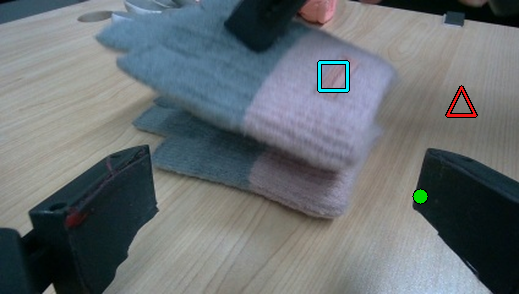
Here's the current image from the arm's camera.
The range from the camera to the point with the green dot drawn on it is 8.6 cm.
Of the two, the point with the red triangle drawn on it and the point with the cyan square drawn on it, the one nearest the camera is the point with the cyan square drawn on it.
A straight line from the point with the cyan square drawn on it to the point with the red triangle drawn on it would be 15.0 cm long.
